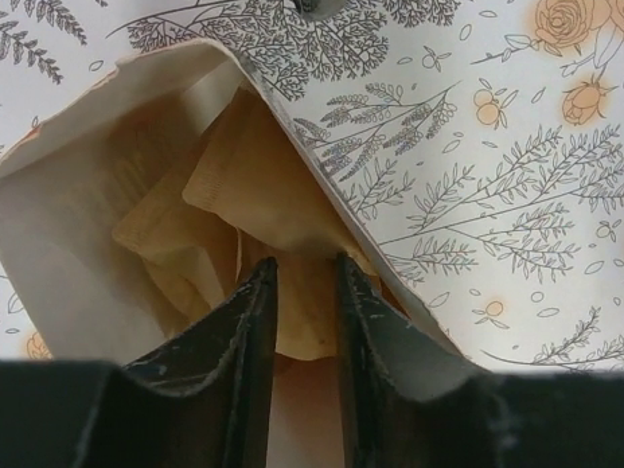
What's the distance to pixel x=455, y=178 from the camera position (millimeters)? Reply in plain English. In camera coordinates, pixel x=455, y=178 has a depth of 244 mm.
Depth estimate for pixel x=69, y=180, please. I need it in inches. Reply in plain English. The distance between the lens and pixel x=69, y=180 is 5.9 in.
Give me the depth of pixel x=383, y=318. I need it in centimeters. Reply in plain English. The depth of pixel x=383, y=318 is 10.2 cm.
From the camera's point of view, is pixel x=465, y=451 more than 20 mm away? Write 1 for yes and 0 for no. 1
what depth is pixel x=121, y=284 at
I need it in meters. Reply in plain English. In this image, the depth of pixel x=121, y=284 is roughly 0.148 m.
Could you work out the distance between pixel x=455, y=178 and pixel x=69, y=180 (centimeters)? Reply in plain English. The real-world distance between pixel x=455, y=178 and pixel x=69, y=180 is approximately 16.6 cm.
